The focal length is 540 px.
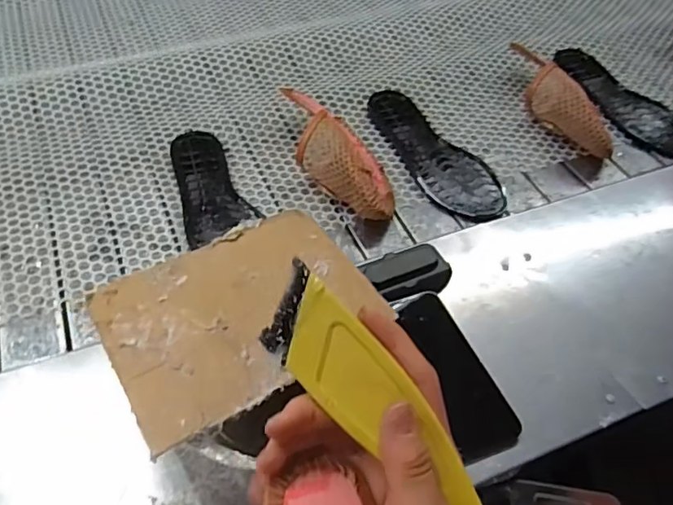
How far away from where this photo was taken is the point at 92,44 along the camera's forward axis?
812mm

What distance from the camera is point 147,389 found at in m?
0.389

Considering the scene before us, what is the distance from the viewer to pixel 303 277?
29.7 cm

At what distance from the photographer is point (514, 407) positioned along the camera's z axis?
487 millimetres

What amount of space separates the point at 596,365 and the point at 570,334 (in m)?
0.037

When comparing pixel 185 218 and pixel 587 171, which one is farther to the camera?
pixel 587 171

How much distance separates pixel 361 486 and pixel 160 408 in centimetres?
16.8

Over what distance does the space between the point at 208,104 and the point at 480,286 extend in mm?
447

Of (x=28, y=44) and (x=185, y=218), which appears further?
(x=28, y=44)

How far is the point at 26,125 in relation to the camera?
0.701 m

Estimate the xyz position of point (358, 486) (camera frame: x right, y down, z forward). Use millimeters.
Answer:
(11, 124, 287)

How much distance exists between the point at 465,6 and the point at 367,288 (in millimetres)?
680

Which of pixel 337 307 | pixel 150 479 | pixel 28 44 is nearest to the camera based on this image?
pixel 337 307

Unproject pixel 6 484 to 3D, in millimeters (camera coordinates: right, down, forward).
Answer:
(-263, 184, 414)

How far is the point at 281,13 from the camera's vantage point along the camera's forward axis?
0.903 metres

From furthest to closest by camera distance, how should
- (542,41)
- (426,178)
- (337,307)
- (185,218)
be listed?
(542,41)
(426,178)
(185,218)
(337,307)

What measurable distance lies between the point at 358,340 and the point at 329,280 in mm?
187

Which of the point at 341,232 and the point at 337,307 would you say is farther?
the point at 341,232

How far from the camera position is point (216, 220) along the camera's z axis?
621 mm

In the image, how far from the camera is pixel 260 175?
26.99 inches

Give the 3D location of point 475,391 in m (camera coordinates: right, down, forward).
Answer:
(0.125, 0.125, 0.497)

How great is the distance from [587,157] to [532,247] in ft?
0.691

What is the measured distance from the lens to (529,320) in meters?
0.555
